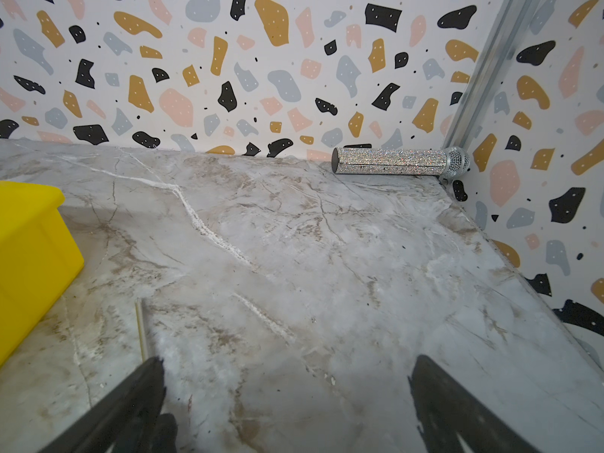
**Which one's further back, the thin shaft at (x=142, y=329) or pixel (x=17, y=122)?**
Pixel (x=17, y=122).

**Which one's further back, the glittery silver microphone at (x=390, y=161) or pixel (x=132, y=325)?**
The glittery silver microphone at (x=390, y=161).

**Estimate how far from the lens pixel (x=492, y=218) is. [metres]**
0.409 m.

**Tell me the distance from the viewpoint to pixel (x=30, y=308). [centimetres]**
18.0 cm.

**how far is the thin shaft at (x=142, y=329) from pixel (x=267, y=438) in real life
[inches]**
4.6 in.

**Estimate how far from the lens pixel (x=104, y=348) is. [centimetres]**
18.2 cm.

